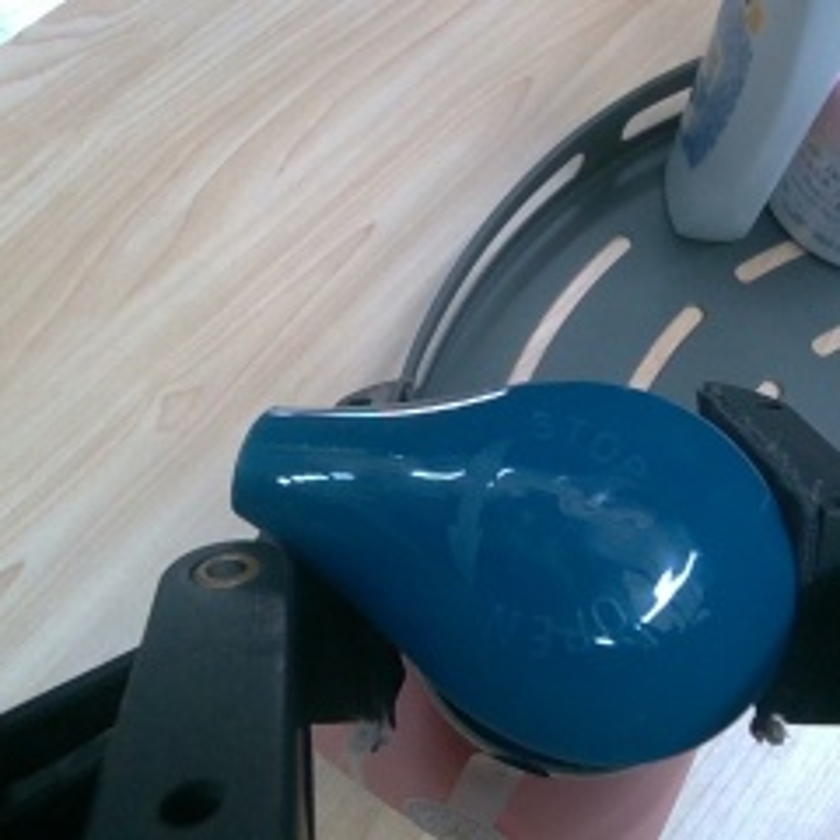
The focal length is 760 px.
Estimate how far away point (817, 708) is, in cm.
8.3
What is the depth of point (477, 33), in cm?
33.7
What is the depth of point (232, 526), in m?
0.262
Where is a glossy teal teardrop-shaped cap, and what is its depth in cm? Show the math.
Location: (540, 526)
Edges: (406, 404), (740, 713)
Size in the image = √((740 − 406)² + (713 − 404)²) = 455 px
Real size ≈ 4.7 cm
Distance = focal length × real size ÷ size in the image = 760 × 4.7 ÷ 455 = 7.9 cm
